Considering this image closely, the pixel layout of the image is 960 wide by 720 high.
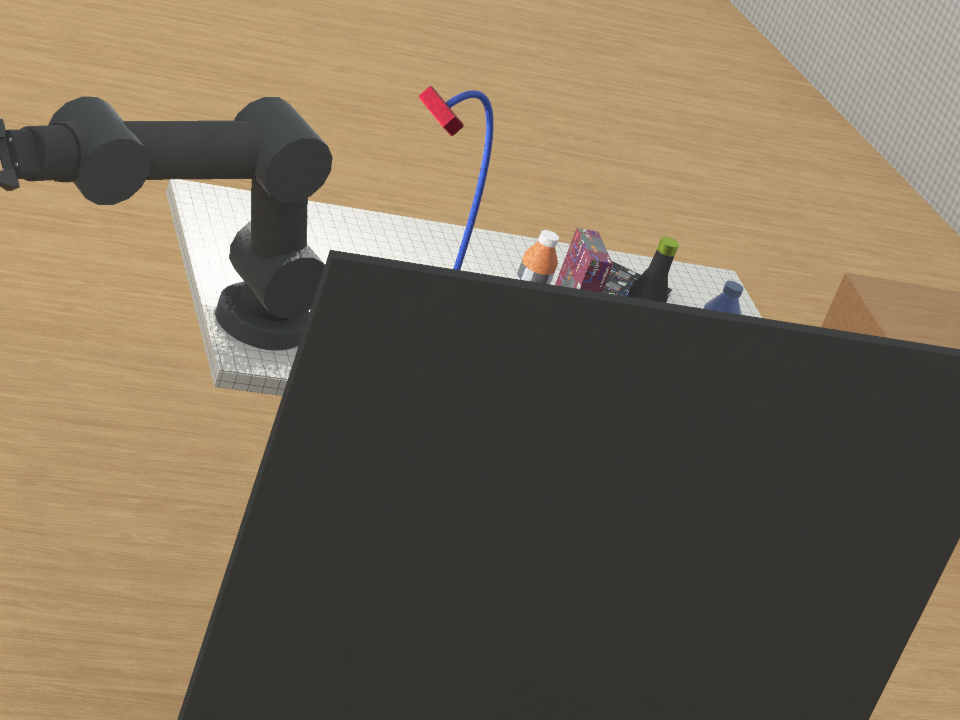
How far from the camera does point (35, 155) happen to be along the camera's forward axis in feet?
10.770

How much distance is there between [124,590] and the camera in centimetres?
453.5

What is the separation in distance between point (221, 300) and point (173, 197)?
36.4cm

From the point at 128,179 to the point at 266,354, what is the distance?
1.202 ft

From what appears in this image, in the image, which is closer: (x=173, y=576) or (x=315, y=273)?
(x=315, y=273)

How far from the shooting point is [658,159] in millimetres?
6929

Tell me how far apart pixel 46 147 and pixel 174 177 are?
21.3cm

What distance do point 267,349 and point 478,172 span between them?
2.939 metres

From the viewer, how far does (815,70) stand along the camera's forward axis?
7.777 m

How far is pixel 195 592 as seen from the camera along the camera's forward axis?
459.7 centimetres

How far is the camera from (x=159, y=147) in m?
3.387

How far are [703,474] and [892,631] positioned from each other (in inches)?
18.07

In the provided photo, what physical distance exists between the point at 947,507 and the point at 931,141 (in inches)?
153.31

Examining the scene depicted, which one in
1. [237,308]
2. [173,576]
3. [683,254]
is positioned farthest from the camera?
[683,254]

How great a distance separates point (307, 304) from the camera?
142.10 inches

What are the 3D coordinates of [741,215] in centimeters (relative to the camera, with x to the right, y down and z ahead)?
(71.4, -39.4, 678.4)

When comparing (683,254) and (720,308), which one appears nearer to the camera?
(720,308)

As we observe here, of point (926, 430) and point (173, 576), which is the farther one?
point (173, 576)

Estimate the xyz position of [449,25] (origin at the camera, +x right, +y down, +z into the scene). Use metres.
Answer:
(-0.089, -0.980, 7.278)

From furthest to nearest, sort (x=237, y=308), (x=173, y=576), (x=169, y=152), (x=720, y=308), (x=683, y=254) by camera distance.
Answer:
(x=683, y=254), (x=173, y=576), (x=720, y=308), (x=237, y=308), (x=169, y=152)

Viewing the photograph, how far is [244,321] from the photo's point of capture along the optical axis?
3.594 meters

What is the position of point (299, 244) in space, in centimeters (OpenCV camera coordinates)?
(-25.8, -16.5, 355.9)

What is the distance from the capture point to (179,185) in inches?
155.78
